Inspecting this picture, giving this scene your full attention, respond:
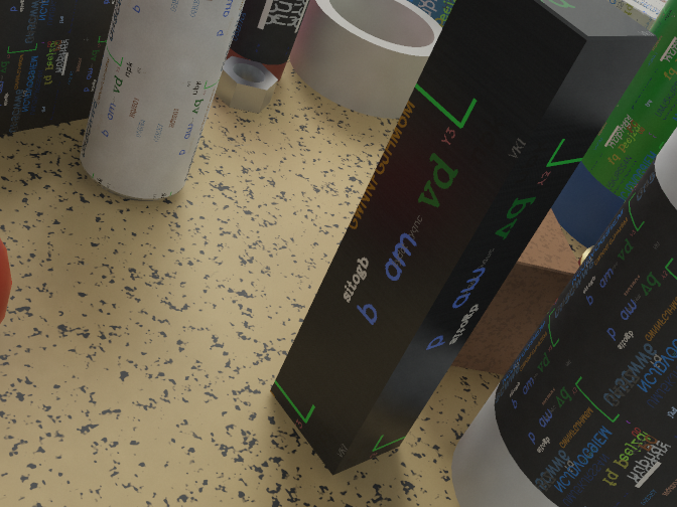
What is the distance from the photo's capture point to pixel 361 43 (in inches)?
22.33

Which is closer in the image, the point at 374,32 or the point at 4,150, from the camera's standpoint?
the point at 4,150

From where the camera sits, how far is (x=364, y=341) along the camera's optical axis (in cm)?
32.8

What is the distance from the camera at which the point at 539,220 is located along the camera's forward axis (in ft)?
1.003

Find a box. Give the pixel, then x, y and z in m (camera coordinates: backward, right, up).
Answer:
(451, 211), at (-0.287, 0.036, 0.013)

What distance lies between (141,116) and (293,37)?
185 millimetres

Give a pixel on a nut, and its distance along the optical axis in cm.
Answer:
(246, 85), 53.2 cm

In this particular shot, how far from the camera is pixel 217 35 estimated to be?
0.391 m

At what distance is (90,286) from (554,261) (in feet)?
0.664

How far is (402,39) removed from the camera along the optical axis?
0.645 m

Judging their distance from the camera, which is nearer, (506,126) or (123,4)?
(506,126)

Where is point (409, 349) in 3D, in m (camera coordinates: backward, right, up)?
(-0.314, 0.025, -0.033)

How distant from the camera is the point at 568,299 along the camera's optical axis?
1.066ft

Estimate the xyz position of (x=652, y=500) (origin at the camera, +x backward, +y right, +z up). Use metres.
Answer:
(-0.315, 0.109, -0.086)

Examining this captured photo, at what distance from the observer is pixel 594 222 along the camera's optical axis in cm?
55.9

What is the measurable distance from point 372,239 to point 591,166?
0.282 metres

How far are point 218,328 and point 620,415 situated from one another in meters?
0.173

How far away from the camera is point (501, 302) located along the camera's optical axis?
1.336 ft
